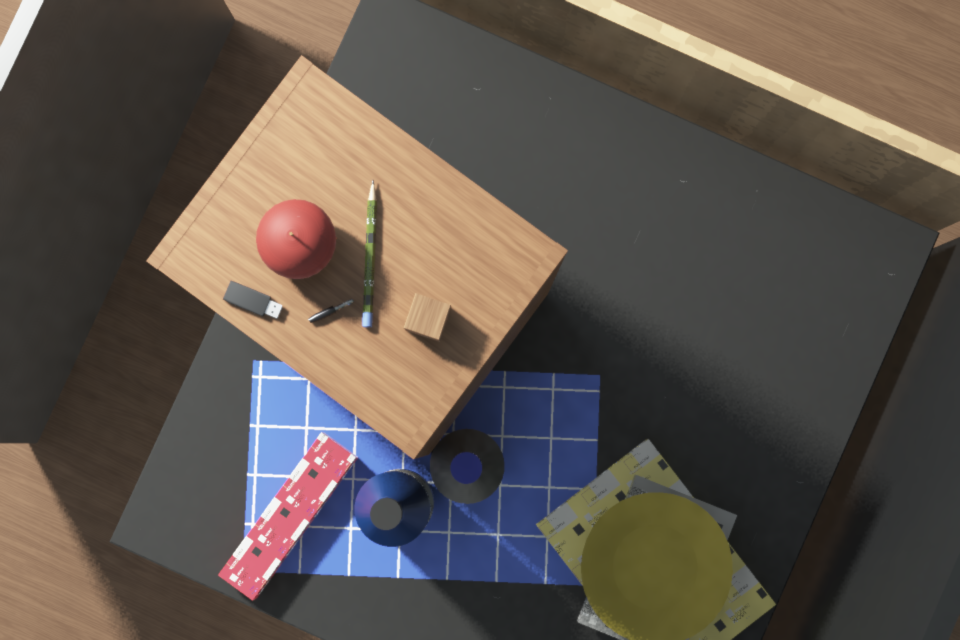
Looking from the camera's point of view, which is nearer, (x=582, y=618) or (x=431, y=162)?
(x=431, y=162)

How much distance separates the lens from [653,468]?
1.951 metres

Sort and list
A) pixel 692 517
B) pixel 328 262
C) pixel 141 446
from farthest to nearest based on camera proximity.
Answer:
pixel 141 446 > pixel 692 517 > pixel 328 262

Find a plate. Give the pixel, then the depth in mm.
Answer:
(656, 567), 1918 mm

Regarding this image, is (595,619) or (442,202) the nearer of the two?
(442,202)

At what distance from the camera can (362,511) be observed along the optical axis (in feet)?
5.792

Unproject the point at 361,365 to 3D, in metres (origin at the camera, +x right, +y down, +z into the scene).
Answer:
(-0.102, 0.039, 1.526)

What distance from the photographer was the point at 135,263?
8.935 ft

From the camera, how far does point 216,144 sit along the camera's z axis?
2.736 metres

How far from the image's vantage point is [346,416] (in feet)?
6.496

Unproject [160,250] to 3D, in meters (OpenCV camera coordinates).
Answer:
(-0.277, -0.060, 1.532)

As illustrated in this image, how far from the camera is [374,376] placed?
152.5 centimetres

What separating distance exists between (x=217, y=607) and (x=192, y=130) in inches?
28.90

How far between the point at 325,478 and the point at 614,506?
317 millimetres

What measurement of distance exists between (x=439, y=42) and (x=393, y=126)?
19.39 inches

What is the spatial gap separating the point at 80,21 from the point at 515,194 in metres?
0.539

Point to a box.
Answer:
[288, 516]

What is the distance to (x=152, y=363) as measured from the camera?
2.713 m

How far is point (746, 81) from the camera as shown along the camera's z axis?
70.61 inches
